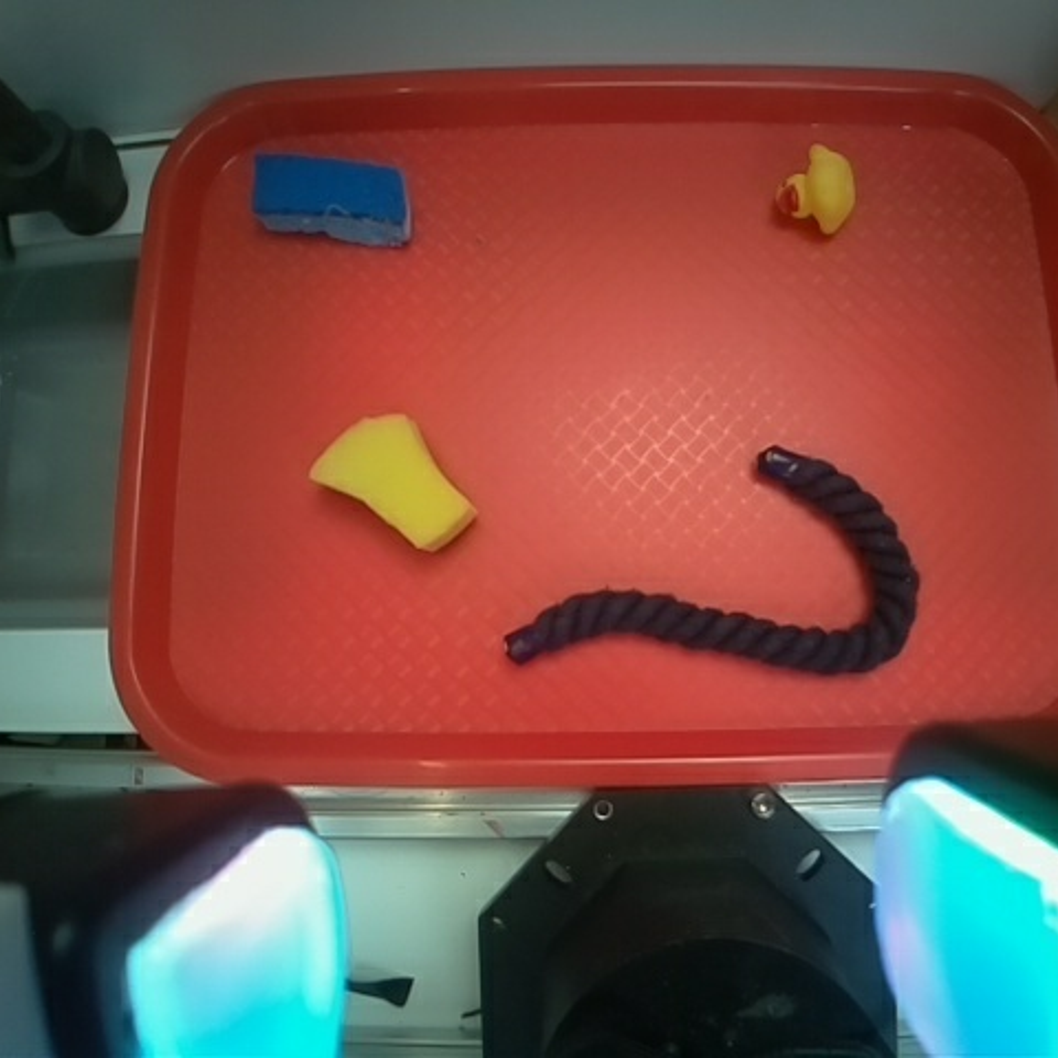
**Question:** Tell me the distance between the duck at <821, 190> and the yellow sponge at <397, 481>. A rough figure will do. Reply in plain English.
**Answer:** I get 8 in.

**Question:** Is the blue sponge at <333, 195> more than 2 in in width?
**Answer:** No

